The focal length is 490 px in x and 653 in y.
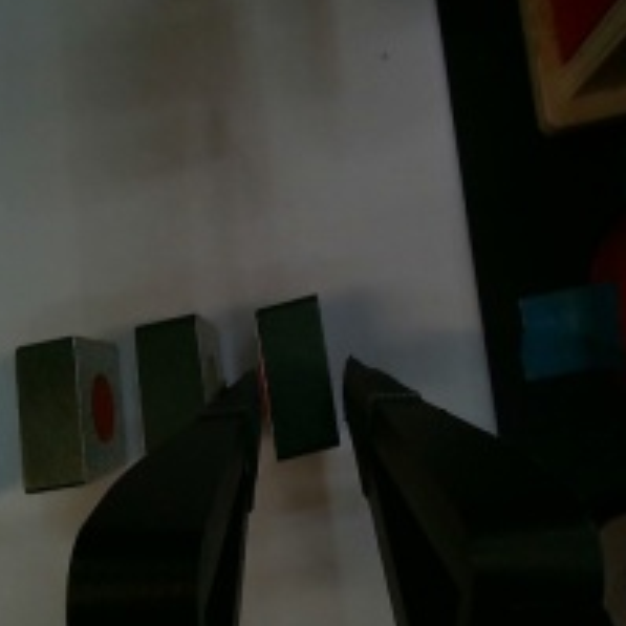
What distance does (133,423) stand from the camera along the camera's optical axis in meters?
0.182

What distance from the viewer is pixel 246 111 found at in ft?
0.638

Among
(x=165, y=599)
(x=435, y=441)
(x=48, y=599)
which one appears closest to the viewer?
(x=165, y=599)

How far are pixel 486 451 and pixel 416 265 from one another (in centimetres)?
10.4

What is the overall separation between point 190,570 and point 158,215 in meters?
0.140

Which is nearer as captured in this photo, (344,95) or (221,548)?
(221,548)

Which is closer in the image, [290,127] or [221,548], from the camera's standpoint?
[221,548]

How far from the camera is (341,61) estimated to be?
0.198m

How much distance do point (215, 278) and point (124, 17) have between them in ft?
0.289

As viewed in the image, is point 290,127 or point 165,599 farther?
point 290,127

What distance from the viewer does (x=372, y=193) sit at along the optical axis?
7.60 inches

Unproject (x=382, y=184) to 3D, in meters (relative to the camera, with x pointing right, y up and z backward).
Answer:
(0.026, 0.037, -0.193)

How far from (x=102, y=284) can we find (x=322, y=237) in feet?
0.284

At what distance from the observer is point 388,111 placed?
19.5cm

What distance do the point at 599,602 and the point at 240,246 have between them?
145 mm

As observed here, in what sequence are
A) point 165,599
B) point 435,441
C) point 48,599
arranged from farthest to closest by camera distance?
1. point 48,599
2. point 435,441
3. point 165,599

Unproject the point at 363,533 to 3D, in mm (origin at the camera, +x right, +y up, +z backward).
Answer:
(18, -60, -178)

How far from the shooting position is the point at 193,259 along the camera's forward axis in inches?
7.40

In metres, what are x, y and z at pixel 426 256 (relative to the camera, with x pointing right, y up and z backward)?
(0.042, 0.016, -0.189)

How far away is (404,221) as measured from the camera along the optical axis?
0.627 feet

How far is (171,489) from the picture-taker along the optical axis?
0.082m

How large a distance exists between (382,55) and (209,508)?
0.529 ft

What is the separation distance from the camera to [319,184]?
194 millimetres
